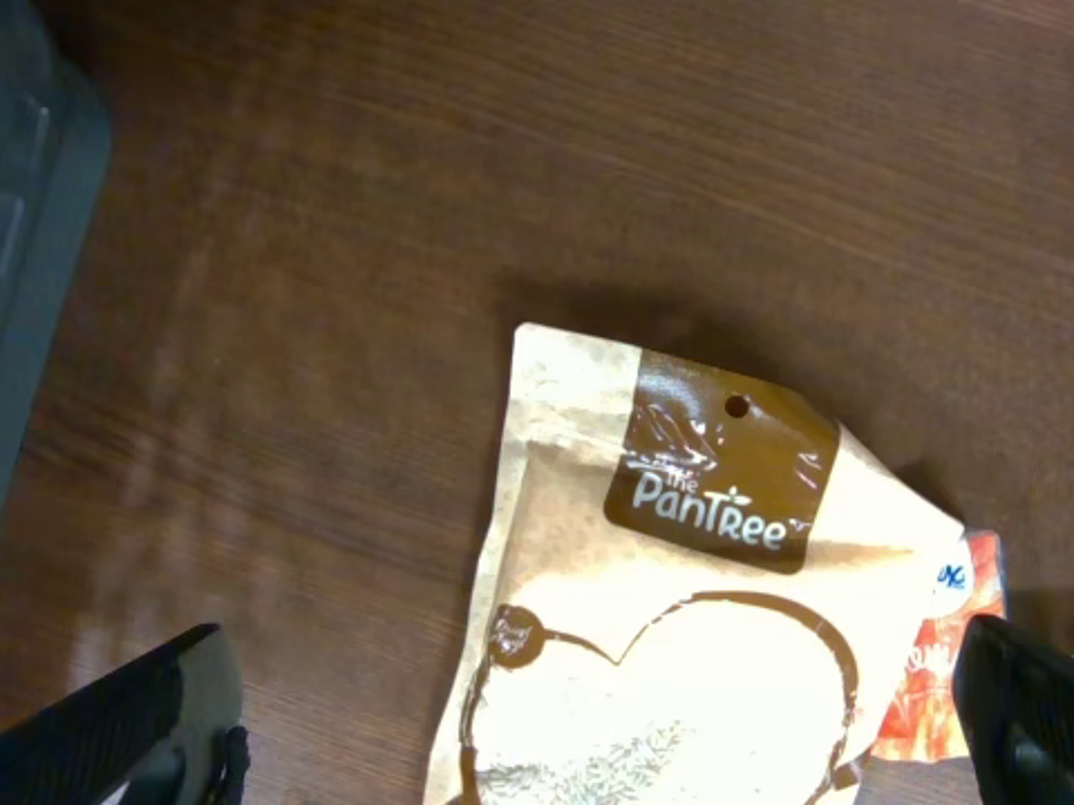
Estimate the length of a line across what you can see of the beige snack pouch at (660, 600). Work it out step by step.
True size ≈ 15.1 cm
Edges: (479, 564), (909, 650)
Size in pixels = √((909 − 479)² + (650 − 564)²) = 439 px
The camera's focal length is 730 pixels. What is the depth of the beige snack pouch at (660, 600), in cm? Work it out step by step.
Distance from the camera = focal length × true size ÷ size in pixels = 730 × 15.1 ÷ 439 = 25.1 cm
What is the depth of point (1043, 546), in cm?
26.7
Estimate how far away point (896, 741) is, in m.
0.244
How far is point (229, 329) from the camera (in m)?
0.277
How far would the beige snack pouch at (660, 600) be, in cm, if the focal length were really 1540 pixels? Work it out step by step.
Distance from the camera = focal length × true size ÷ size in pixels = 1540 × 15.1 ÷ 439 = 53.0 cm
